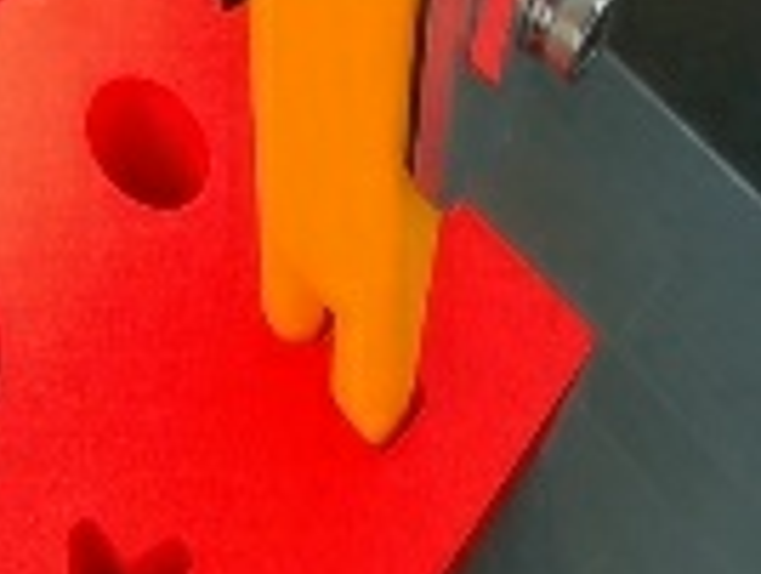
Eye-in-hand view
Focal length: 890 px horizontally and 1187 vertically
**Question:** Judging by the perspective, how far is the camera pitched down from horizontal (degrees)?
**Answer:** roughly 59 degrees

